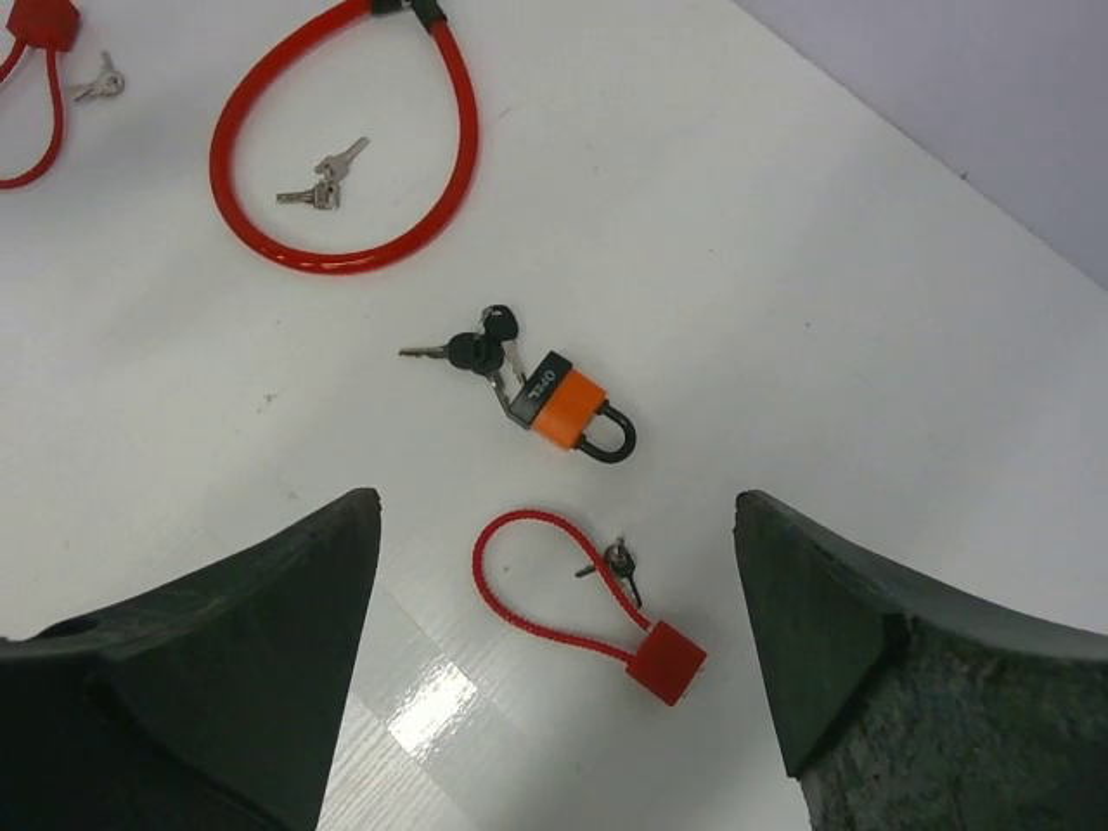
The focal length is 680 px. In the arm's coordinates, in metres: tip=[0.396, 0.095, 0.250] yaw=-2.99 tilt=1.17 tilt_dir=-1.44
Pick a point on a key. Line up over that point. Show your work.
Key: pixel (333, 168)
Where the gripper would land: (539, 581)
Gap right in the picture ≈ -0.136 m
Gap up in the picture ≈ 0.261 m
Picture right, in the arm's axes = (cos(yaw), sin(yaw)) = (cos(-2.99), sin(-2.99)) = (-0.989, -0.151)
Picture up, in the arm's axes = (-sin(yaw), cos(yaw)) = (0.151, -0.989)
Move = gap right · picture right + gap up · picture up = -0.136 · (-0.989, -0.151) + 0.261 · (0.151, -0.989) = (0.174, -0.238) m
Goal = tip + move = (0.396, 0.095) + (0.174, -0.238) = (0.570, -0.143) m
Length of the move = √(0.174² + (-0.238)²) = 0.295 m
Lined up before moving (within 0.02 m)? 0.295 ≥ 0.02, so no
